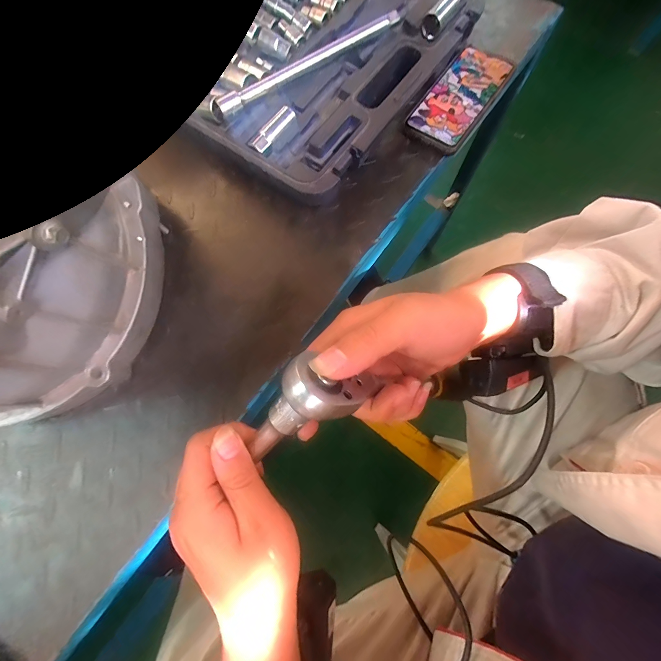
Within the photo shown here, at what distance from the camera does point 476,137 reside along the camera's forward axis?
67.3 centimetres

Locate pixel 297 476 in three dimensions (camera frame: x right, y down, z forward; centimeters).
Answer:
(-9.7, 43.1, 95.2)

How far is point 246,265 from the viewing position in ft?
1.218

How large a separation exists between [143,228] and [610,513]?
1.436ft

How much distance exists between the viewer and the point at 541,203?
1.430 metres

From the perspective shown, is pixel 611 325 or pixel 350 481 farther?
pixel 350 481

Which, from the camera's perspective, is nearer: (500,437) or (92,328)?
(92,328)

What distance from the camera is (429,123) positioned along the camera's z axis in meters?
0.396

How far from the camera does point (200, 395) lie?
0.342 meters

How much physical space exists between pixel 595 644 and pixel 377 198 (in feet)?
1.418

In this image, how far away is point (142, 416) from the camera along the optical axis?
0.335 metres

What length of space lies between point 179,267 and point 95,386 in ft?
0.484

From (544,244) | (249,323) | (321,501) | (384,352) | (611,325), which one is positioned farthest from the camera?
(321,501)

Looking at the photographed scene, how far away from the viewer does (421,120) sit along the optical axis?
39.7 cm

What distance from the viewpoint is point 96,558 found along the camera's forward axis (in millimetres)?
301

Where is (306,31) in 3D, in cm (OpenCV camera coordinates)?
(-3.0, -37.2, 40.2)

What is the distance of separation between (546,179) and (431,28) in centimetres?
123.7

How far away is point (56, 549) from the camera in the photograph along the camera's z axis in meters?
0.303

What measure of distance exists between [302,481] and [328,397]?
879 millimetres

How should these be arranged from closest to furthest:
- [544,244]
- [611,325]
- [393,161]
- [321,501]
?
[611,325]
[544,244]
[393,161]
[321,501]

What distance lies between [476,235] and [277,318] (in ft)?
3.268

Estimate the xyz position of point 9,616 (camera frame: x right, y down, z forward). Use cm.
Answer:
(-28.0, 24.9, 28.5)

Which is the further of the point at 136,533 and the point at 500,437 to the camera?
the point at 500,437
